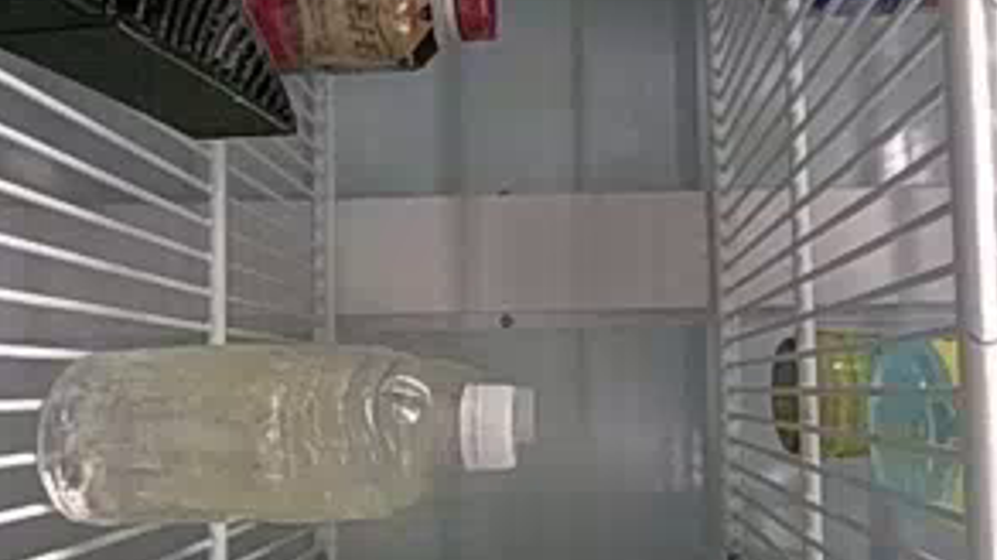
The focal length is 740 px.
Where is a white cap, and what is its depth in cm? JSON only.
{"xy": [500, 408], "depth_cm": 25.3}
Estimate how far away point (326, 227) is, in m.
0.52
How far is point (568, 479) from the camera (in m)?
0.54
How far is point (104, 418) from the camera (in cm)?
23.9
